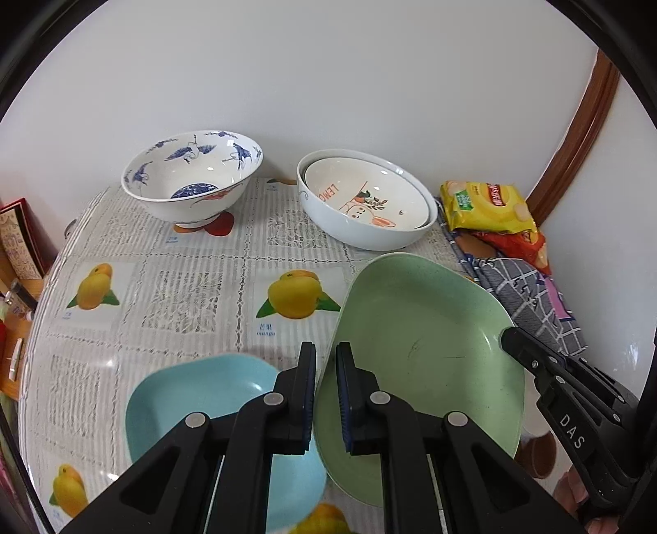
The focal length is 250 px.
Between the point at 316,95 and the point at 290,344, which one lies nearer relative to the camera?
the point at 290,344

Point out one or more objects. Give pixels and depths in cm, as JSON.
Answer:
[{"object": "green plate", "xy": [419, 349], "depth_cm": 15.3}, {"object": "light blue plate", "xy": [197, 405], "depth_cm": 16.9}, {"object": "blue-and-white crane bowl", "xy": [193, 177], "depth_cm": 30.7}]

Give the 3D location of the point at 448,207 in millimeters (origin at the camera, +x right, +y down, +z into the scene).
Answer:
(215, -137, 386)

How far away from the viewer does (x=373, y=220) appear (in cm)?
34.5

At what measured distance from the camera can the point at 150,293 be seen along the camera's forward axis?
0.729 ft

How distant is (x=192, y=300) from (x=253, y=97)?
29.1 cm

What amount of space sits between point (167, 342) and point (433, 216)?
33.7 centimetres

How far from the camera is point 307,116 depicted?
0.319 m

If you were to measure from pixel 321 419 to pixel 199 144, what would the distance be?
14.83 inches

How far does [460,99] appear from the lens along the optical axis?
0.299m

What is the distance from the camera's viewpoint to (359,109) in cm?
31.8

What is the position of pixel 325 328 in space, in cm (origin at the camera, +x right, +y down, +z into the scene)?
(0.1, 4.2, 24.8)

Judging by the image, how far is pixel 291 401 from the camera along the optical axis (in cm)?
7.7

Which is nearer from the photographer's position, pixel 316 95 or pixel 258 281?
pixel 258 281

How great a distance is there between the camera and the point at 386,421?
0.066m

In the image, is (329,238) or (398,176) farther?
(398,176)

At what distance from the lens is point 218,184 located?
12.52 inches

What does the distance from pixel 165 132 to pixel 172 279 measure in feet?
0.824
